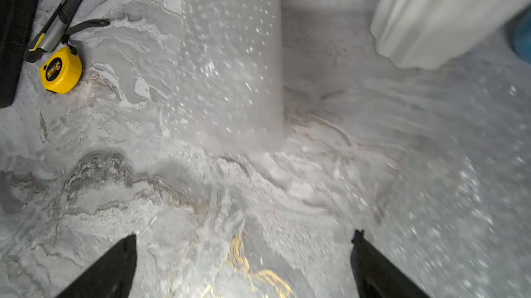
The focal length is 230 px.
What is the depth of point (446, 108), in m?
0.194
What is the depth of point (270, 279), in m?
0.212
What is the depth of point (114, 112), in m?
0.305
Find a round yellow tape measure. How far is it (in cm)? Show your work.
Pixel: (60, 72)
Edge pixels: (49, 58), (77, 83)
Apparent size = √((77 - 49)² + (83 - 58)²) = 38 px
Real size ≈ 5.3 cm
Depth = focal length × real size / apparent size = 230 × 5.3 / 38 = 32.1 cm
